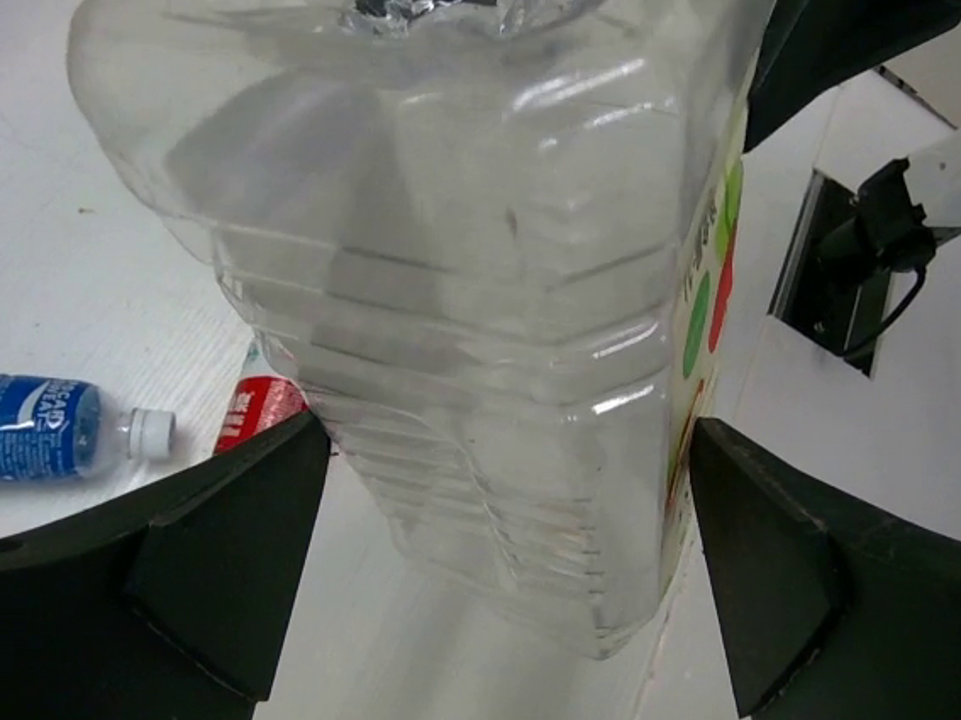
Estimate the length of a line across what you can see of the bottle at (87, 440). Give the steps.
Real size ≈ 5.8 cm
Edges: (87, 383), (87, 478)
Size in pixels = 478 - 383 = 95 px
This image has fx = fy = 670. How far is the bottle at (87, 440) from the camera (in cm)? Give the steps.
Distance from the camera = focal length × real size / size in pixels = 670 × 5.8 / 95 = 40.9 cm
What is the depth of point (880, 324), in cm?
68.3
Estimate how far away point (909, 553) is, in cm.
7.3
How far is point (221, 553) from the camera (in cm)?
10.1
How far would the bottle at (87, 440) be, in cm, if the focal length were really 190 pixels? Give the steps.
Distance from the camera = focal length × real size / size in pixels = 190 × 5.8 / 95 = 11.6 cm
